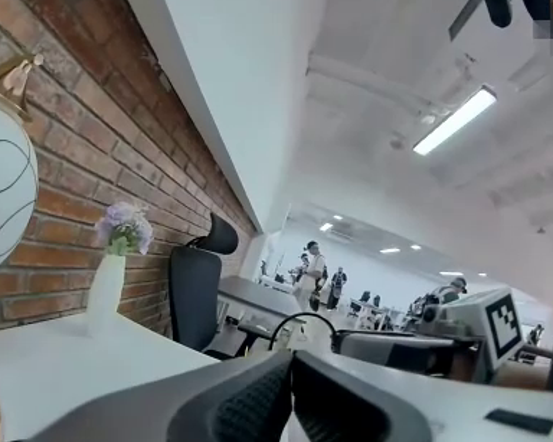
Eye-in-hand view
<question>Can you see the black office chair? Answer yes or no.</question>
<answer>yes</answer>
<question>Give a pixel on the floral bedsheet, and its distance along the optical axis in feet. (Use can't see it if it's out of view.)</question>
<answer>can't see it</answer>
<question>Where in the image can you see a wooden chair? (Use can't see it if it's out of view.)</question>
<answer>can't see it</answer>
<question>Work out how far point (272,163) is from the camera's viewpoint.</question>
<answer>6.5 ft</answer>
